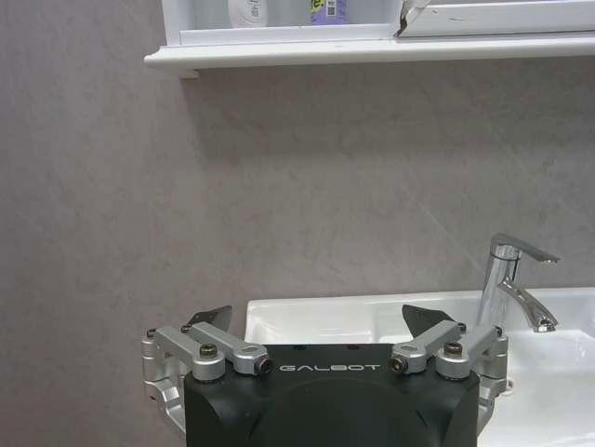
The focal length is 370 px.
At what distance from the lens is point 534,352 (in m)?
0.59

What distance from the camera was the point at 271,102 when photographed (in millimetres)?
549

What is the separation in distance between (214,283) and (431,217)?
1.261 ft

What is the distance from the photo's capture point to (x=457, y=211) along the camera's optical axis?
0.60 m

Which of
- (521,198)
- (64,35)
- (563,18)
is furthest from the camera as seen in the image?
(521,198)

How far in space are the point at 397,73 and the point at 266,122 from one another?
0.681 feet

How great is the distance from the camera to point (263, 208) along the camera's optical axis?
59.6 centimetres

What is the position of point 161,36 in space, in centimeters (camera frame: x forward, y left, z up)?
(52.3, 19.7, 27.6)

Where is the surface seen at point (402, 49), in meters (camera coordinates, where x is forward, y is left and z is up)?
(0.421, -0.120, 0.207)

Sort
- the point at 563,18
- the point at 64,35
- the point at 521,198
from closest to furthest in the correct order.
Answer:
1. the point at 563,18
2. the point at 64,35
3. the point at 521,198

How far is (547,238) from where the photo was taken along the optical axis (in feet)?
2.03

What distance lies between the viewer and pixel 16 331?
2.174ft

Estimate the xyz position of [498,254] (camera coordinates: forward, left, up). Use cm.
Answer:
(53.2, -29.2, -3.8)

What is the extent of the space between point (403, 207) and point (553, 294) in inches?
12.17

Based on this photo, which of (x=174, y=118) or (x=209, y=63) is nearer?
(x=209, y=63)

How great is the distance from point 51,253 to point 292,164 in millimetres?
436

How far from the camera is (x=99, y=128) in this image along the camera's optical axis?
0.56 meters

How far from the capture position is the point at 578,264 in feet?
2.08

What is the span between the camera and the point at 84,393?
2.307ft

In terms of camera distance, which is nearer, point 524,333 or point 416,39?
point 416,39

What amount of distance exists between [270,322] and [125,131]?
379mm

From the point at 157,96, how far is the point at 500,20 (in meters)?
0.46

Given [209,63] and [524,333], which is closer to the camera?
[209,63]
